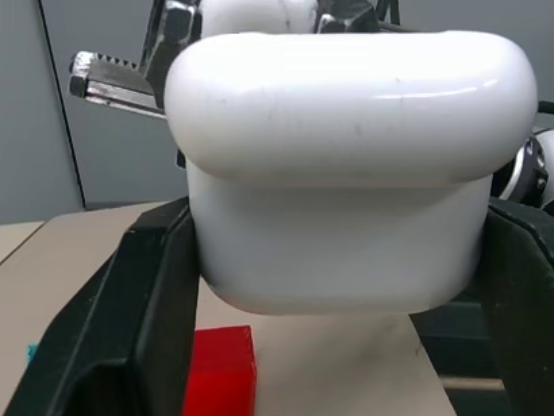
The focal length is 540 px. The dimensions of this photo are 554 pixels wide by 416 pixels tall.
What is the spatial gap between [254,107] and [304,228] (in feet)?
0.085

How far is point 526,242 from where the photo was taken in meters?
0.076

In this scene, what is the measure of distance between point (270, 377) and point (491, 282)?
253 millimetres

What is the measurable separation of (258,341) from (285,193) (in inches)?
11.43

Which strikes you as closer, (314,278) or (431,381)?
(314,278)

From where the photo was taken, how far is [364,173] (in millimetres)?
72

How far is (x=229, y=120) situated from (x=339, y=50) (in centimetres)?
1.8

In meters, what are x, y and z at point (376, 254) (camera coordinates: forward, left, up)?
(0.087, -0.016, -0.008)

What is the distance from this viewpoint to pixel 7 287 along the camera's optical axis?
0.498 m

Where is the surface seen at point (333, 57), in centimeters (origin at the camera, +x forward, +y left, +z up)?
(6.9, -0.7, 2.0)

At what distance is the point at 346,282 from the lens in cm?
8.9

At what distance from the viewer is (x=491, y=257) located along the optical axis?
87mm

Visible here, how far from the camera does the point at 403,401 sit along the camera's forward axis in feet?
0.941

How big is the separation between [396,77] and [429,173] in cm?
1.4

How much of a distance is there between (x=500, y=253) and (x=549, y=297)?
0.017m

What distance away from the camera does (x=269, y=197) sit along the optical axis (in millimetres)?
83

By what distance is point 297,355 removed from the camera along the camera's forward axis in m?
0.338

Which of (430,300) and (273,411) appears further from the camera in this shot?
(273,411)

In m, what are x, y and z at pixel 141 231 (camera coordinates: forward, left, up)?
(0.083, 0.021, -0.004)

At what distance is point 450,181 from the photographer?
7.4 cm
